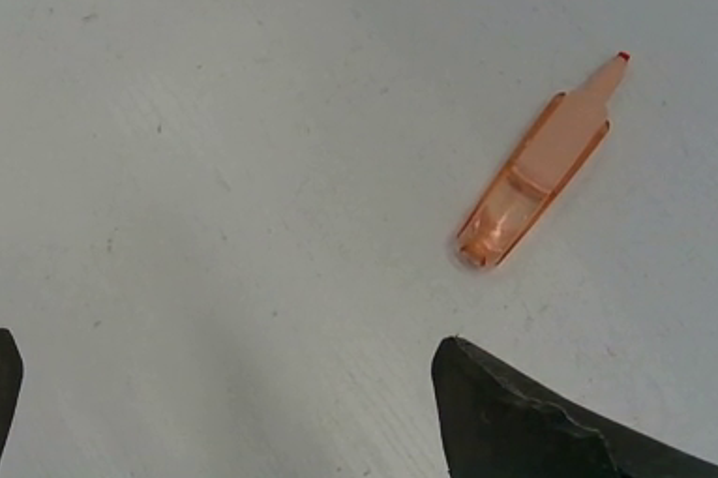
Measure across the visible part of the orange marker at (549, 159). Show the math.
Real span: about 2.5 cm
Endpoints: (523, 138), (571, 177)
Span in pixels = sqrt((571 - 523)^2 + (177 - 138)^2) = 62 px
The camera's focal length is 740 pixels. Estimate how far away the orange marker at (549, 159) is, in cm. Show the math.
Depth = focal length * real span / span in pixels = 740 * 2.5 / 62 = 29.8 cm
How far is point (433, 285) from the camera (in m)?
0.296
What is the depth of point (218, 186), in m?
0.312
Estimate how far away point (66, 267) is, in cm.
30.5
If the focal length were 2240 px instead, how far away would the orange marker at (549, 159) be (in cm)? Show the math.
Depth = focal length * real span / span in pixels = 2240 * 2.5 / 62 = 90.3 cm
